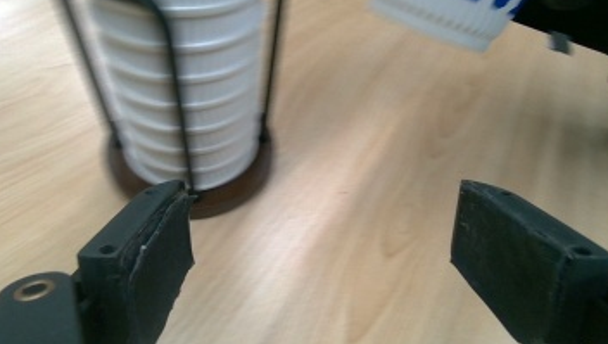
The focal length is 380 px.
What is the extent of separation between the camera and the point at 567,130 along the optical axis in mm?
328

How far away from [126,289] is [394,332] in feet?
0.521

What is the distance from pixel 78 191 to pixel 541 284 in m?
0.228

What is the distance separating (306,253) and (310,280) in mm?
17

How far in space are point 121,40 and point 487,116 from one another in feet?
0.947

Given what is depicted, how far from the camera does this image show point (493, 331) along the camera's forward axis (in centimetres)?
19.8

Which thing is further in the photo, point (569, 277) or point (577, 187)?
point (577, 187)

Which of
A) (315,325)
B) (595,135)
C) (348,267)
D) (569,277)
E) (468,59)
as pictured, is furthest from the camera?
(468,59)

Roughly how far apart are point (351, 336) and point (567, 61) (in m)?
0.393

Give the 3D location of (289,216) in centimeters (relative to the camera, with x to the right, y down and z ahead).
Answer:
(-0.9, 2.7, 22.6)

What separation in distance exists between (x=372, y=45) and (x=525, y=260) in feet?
1.087

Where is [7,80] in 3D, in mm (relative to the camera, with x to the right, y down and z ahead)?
(-220, -68, 265)

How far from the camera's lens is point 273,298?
0.191 metres

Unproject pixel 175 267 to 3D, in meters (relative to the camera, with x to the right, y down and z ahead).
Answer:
(-0.031, 0.023, 0.087)

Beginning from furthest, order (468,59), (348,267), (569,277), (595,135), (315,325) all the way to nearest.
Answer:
(468,59) > (595,135) > (348,267) > (315,325) > (569,277)

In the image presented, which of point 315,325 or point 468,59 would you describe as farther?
point 468,59

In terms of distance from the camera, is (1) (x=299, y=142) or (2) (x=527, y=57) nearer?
(1) (x=299, y=142)

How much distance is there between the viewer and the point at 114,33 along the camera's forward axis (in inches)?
5.68

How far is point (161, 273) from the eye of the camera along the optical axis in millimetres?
78

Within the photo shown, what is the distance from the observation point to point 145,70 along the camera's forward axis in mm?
154

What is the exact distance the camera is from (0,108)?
0.806 feet

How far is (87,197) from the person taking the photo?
21.1 centimetres

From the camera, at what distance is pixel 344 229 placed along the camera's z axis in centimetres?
22.6
